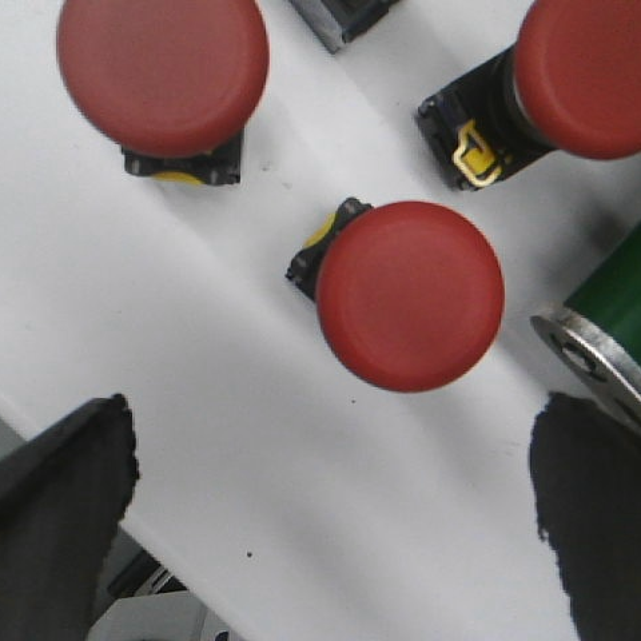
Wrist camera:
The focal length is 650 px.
**Is the breadth of the red round-capped button at (410, 286) smaller than 2 cm? (yes/no)**
No

**Quick one: depth of the red-capped button at (606, 67)? [cm]**
13.1 cm

**Quick one: depth of the red round-capped button at (410, 286)? [cm]**
12.8 cm

